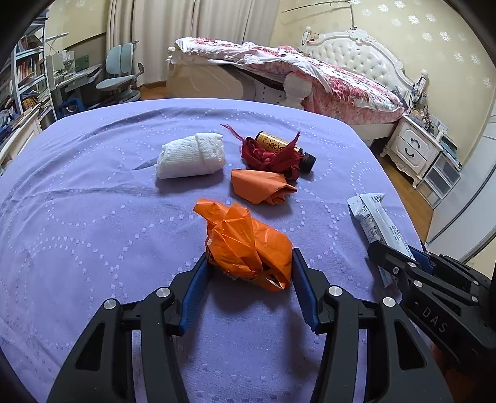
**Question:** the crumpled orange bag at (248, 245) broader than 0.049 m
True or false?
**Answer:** false

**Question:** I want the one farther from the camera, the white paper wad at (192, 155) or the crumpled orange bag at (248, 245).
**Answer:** white paper wad

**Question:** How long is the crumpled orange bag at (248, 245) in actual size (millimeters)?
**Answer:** 58

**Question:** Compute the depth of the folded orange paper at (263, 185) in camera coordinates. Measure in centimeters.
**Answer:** 15.1

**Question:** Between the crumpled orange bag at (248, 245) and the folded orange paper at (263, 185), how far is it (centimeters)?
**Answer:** 6.7

